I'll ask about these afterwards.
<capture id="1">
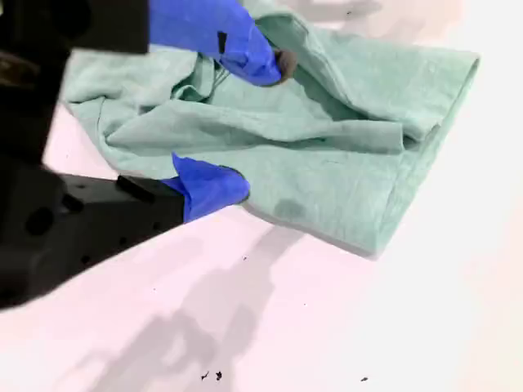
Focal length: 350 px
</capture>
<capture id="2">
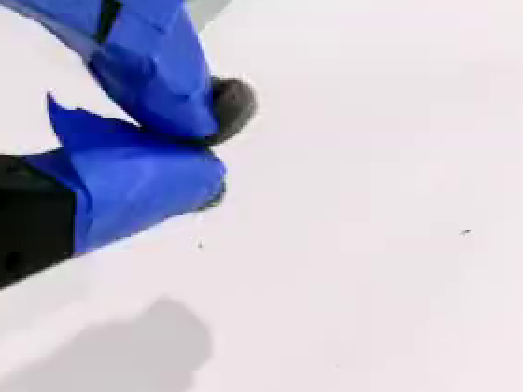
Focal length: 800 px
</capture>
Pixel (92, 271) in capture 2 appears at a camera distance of 0.180 meters.
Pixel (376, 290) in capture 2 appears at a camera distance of 0.175 meters.
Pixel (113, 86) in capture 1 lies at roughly 0.227 meters from the camera.
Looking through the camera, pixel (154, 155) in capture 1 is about 0.206 meters away.
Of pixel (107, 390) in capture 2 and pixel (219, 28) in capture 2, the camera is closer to pixel (107, 390) in capture 2.
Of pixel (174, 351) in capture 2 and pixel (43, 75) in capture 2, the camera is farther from pixel (43, 75) in capture 2.
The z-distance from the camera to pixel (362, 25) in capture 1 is 0.211 meters.
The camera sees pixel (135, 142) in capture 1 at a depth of 0.204 meters.
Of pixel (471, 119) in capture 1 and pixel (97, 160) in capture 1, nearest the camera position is pixel (471, 119) in capture 1.
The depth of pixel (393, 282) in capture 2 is 0.176 meters.
